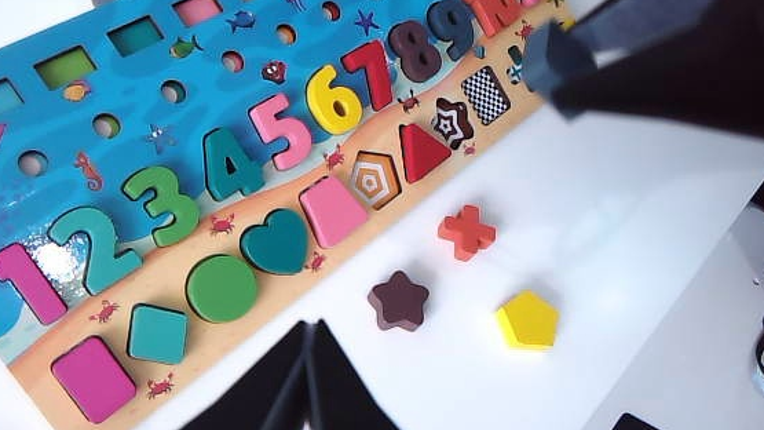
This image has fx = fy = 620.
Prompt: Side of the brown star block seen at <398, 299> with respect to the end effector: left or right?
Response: That's right.

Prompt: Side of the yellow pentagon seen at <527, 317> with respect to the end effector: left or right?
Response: That's right.

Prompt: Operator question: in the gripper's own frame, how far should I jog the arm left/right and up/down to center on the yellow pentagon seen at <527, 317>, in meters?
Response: Go 0.106 m right and 0.129 m down.

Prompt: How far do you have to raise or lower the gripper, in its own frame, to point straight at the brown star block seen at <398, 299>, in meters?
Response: Move the gripper 0.109 m down.

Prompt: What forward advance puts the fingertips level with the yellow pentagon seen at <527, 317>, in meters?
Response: That'd be 0.199 m.

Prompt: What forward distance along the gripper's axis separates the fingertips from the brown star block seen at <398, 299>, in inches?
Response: I'd say 7.2 in.

